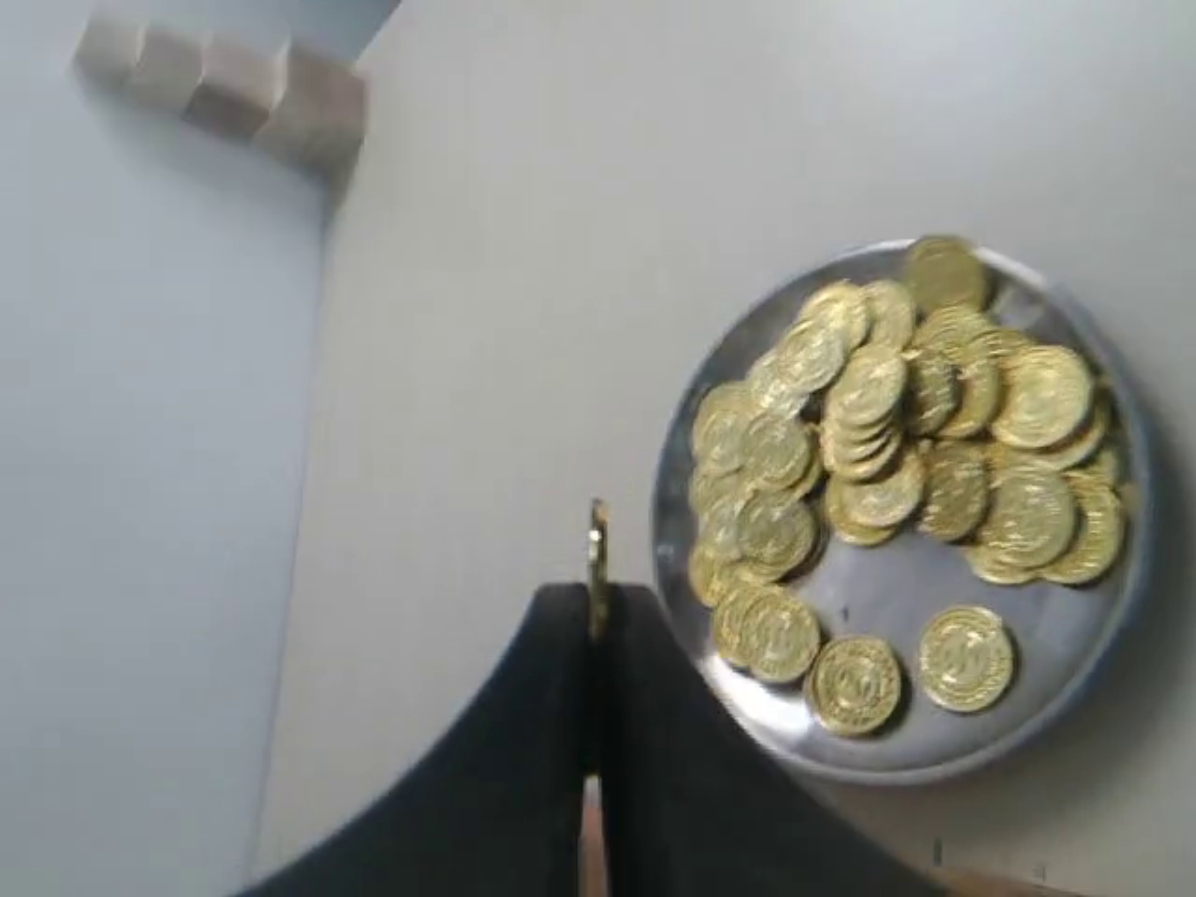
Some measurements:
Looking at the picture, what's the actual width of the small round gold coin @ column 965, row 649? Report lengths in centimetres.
3.0 centimetres
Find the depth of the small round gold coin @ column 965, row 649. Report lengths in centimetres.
30.0 centimetres
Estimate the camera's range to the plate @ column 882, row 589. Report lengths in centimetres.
33.2 centimetres
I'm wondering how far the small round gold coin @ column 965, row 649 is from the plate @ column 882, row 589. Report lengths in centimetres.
3.8 centimetres
